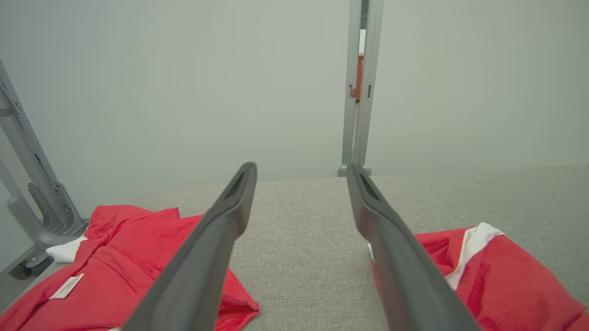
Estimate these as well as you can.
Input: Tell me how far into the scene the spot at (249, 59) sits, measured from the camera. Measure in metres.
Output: Approx. 0.600 metres
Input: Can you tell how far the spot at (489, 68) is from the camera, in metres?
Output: Approx. 0.612 metres
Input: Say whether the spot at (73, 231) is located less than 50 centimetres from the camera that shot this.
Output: No
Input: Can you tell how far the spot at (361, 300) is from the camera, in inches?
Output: Approx. 8.4 inches
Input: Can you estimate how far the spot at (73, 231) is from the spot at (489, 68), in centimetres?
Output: Approx. 144.8 centimetres
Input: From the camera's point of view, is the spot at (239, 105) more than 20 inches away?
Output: Yes
